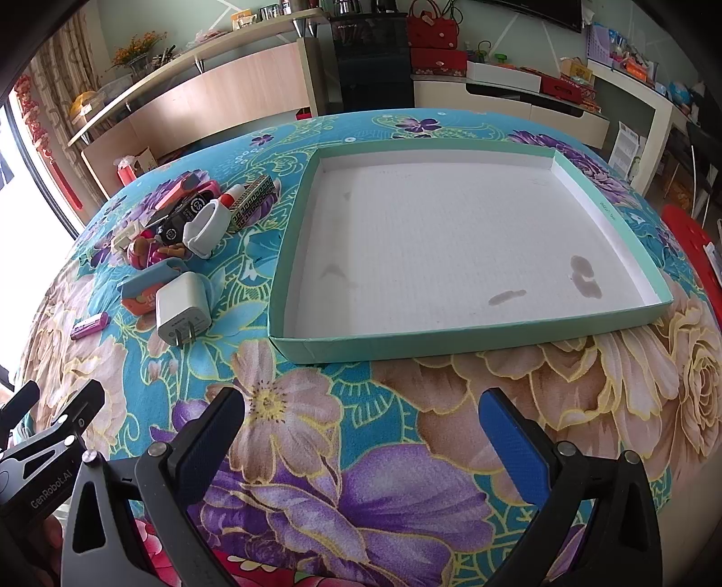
If I drew a straight line from point (573, 375) to point (260, 421), how long would it be in millimetres? -> 185 millimetres.
Distance of point (328, 237) from the lens in millimetres? -> 213 millimetres.
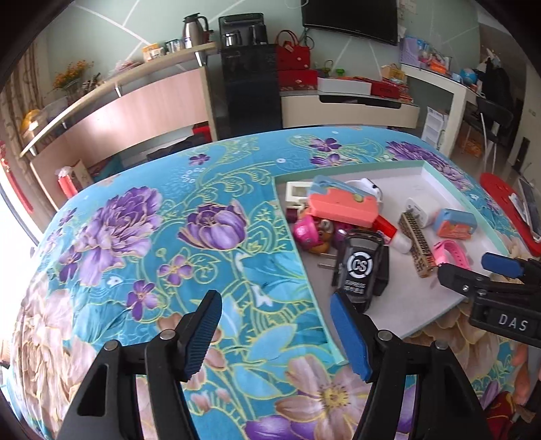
If I drew a straight line from point (263, 165) to point (118, 360), how long would it be in millimetres? -> 333 millimetres.
Distance of point (263, 165) from the lens in millimetres? -> 334 millimetres.
